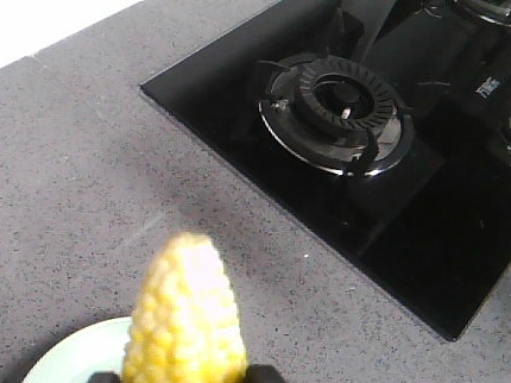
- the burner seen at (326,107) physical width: 16.9 cm
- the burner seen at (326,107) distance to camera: 63.0 cm
